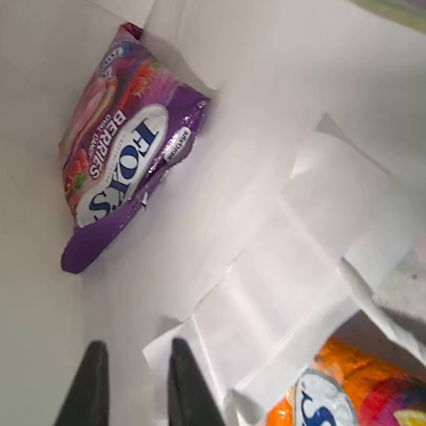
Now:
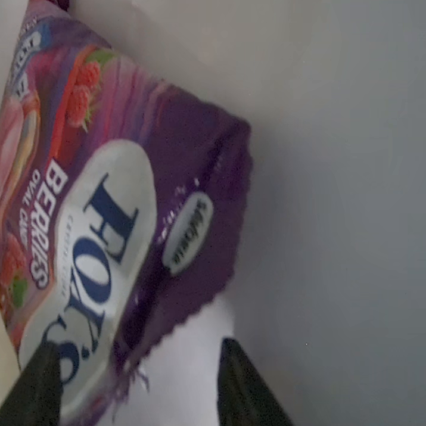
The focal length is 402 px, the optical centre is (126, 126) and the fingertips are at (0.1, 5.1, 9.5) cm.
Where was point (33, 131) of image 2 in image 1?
[110, 95]
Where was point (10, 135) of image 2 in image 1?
[94, 97]
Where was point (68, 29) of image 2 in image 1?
[139, 49]
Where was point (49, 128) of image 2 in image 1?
[120, 95]
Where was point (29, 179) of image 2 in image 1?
[103, 118]
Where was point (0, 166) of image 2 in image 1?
[84, 113]
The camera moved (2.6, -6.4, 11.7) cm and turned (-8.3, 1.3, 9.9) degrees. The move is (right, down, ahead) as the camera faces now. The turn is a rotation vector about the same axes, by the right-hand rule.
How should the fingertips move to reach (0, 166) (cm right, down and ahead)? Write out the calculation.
In image 1: (84, 113)
Lens distortion: small
Without the rotation = (84, 113) rotated by (8.3, -1.3, -9.9) degrees = (67, 63)
Disparity in y = 63 - 166 = -103 px
Pixels from centre = 63 - 126 = -63 px
Depth = (focal length * move down - pixels from centre * move ahead) / disparity = (402 * (-6.4) - (-63) * 11.7) / (-103) = (-2572.8 - (-737.1)) / (-103) = -1835.7 / (-103) = 17.8 cm
Right of the camera = (x - centre x) * depth / focal length = (0 - 126) * 17.8 / 402 = -5.6 cm
Down from the camera = (y - centre y) * depth / focal length = (166 - 126) * 17.8 / 402 = 1.8 cm
Offset = (right, down, depth) - fingertips = (-5.6, 1.8, 17.8) - (0.1, 5.1, 9.5) = (-5.7, -3.3, 8.3) cm
Between the fingers? no
